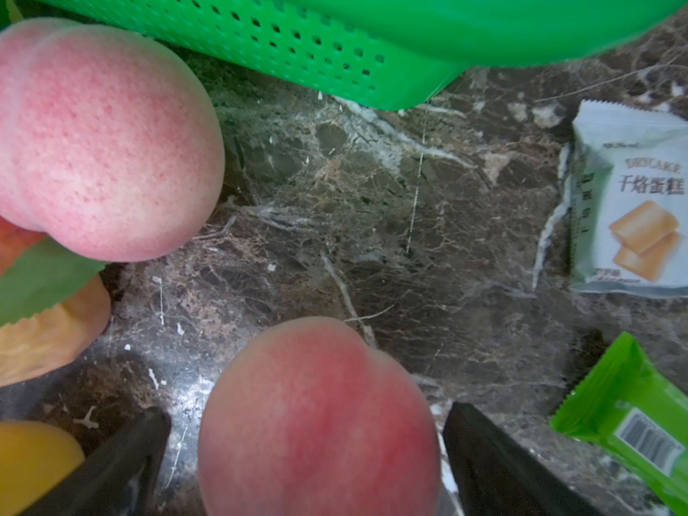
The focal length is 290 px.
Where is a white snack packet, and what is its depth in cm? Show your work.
Location: (633, 199)
Edges: (633, 108), (633, 294)
Apparent span = 294 - 108 = 186 px
Actual span ~ 8.4 cm
Depth = focal length * actual span / apparent span = 290 * 8.4 / 186 = 13.1 cm
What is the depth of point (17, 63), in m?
0.08
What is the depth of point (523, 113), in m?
0.15
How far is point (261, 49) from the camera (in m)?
0.12
